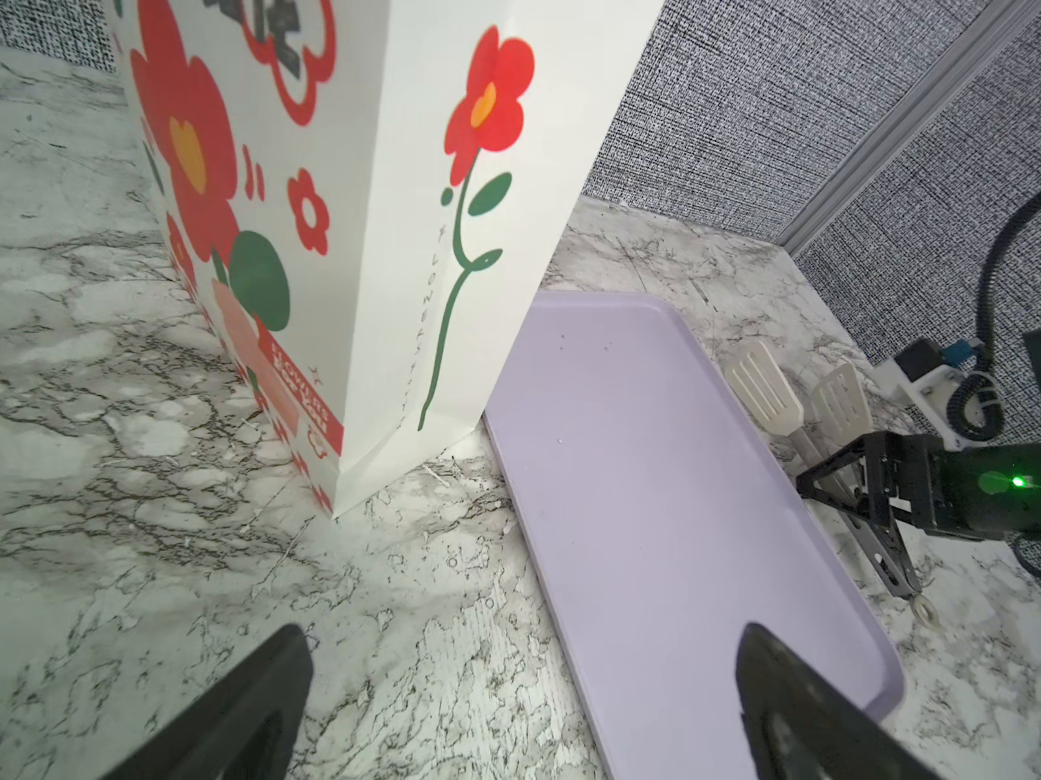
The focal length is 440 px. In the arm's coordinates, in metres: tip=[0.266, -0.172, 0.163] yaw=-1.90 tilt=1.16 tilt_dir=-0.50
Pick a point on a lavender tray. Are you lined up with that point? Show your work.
Lavender tray: at (676, 540)
Where the gripper would land, going straight down: (392, 715)
Error right in the picture ≈ 0.189 m
Error up in the picture ≈ 0.105 m
Picture right, in the arm's axes = (cos(yaw), sin(yaw)) = (cos(-1.90), sin(-1.90)) = (-0.323, -0.946)
Picture up, in the arm's axes = (-sin(yaw), cos(yaw)) = (0.946, -0.323)
Move = error right × picture right + error up × picture up = 0.189 × (-0.323, -0.946) + 0.105 × (0.946, -0.323) = (0.038, -0.213) m
New position = tip + move = (0.266, -0.172) + (0.038, -0.213) = (0.304, -0.385) m
Distance to move = √(0.038² + (-0.213)²) = 0.216 m
Lined up (within 0.02 m)? 0.216 ≥ 0.02, so no
